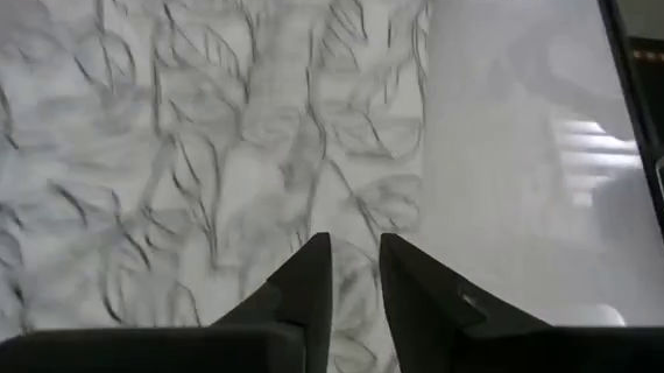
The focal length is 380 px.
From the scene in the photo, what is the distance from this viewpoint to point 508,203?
0.254m

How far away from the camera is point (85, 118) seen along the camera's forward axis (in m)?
0.220

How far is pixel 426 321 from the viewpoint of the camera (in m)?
0.069

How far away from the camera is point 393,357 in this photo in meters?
0.204

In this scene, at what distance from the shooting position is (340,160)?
23.8cm

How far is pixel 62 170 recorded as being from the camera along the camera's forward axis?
0.204 meters

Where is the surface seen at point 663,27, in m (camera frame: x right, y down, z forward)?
(0.289, -0.139, 0.336)

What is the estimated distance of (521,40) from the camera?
1.010 ft

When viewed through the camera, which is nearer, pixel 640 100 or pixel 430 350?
pixel 430 350

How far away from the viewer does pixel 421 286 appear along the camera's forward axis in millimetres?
72

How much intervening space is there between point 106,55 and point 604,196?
1.151ft

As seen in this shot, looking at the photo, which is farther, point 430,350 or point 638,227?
point 638,227

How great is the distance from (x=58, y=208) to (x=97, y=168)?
2.8 cm

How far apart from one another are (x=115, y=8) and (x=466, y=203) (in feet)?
0.880

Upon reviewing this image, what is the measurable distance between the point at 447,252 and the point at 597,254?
109 mm

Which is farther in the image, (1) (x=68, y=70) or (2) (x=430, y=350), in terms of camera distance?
(1) (x=68, y=70)

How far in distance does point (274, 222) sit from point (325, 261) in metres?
0.136

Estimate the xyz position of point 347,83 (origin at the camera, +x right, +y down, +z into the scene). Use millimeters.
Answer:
(11, -71, 260)

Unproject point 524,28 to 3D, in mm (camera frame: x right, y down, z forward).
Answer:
(158, -130, 313)

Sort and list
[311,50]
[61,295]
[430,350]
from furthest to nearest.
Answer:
[311,50] > [61,295] > [430,350]

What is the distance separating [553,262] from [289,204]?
0.174 metres

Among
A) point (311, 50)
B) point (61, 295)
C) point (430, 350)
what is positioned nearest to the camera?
point (430, 350)

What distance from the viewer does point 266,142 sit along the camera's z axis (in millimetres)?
232
